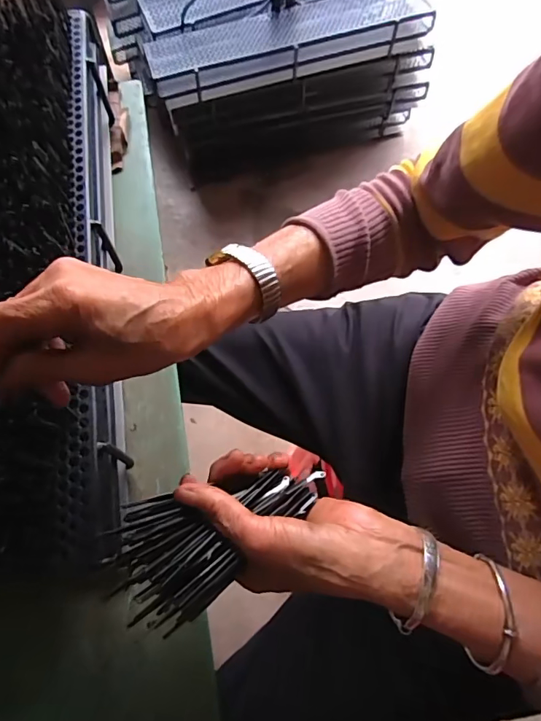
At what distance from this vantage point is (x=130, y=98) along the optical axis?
0.625 m

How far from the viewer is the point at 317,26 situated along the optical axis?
113.4cm

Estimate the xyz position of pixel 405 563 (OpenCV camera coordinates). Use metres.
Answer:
(0.074, 0.113, 0.264)

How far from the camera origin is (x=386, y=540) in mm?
272

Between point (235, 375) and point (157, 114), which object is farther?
point (157, 114)

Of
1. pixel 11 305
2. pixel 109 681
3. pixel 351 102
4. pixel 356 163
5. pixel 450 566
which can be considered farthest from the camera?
pixel 356 163

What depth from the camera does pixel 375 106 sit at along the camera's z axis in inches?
50.99

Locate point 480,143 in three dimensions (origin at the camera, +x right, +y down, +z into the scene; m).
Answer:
(0.122, -0.126, 0.302)

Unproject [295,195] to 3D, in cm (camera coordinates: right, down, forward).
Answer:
(6.4, -45.1, 135.8)

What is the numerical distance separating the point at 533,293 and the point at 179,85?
0.931 metres

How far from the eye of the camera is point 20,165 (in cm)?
41.2

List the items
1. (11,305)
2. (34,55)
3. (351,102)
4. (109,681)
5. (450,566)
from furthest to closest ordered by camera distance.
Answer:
1. (351,102)
2. (34,55)
3. (109,681)
4. (450,566)
5. (11,305)

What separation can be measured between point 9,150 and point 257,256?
0.875 feet

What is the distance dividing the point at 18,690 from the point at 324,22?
1.334 m

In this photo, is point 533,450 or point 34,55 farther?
point 34,55

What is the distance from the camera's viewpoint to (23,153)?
0.417 m

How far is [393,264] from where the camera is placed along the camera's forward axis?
1.246 feet

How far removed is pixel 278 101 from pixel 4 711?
1232 mm

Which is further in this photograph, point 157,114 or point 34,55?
point 157,114

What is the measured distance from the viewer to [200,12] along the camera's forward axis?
114.4cm

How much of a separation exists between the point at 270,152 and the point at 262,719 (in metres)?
1.259

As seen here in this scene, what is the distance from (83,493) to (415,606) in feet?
0.770

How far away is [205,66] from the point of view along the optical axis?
1.029m
